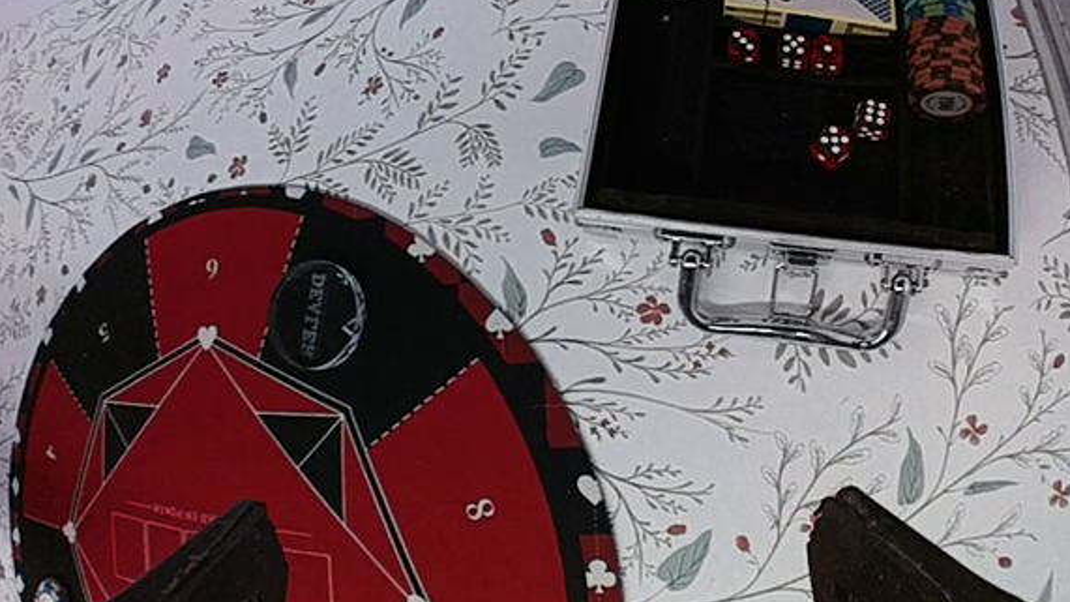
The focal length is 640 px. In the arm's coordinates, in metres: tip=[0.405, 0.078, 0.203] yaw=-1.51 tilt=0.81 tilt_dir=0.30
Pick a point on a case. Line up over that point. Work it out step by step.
Case: pixel (699, 167)
Going straight down, the gripper lands at: (652, 465)
Offset right in the picture ≈ 0.031 m
Offset up in the picture ≈ 0.132 m
Picture right, in the arm's axes = (cos(yaw), sin(yaw)) = (cos(-1.51), sin(-1.51)) = (0.061, -0.998)
Picture up, in the arm's axes = (-sin(yaw), cos(yaw)) = (0.998, 0.061)
Move = offset right * picture right + offset up * picture up = 0.031 * (0.061, -0.998) + 0.132 * (0.998, 0.061) = (0.134, -0.023) m
Goal = tip + move = (0.405, 0.078) + (0.134, -0.023) = (0.539, 0.055) m
Length of the move = sqrt(0.134^2 + (-0.023)^2) = 0.136 m
Lined up before the move (within 0.02 m)? 0.136 >= 0.02, so no
